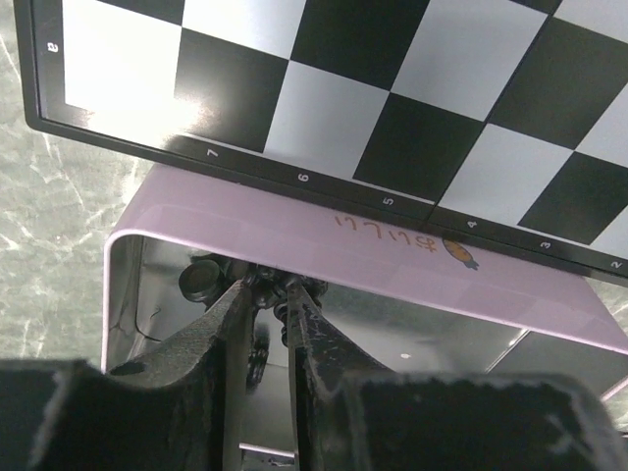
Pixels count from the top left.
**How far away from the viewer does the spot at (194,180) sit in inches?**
5.6 inches

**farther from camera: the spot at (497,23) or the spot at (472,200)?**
The spot at (472,200)

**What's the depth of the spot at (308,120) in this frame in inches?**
5.3 inches

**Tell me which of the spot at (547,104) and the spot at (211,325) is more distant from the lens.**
The spot at (547,104)

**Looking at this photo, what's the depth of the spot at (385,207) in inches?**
6.1 inches

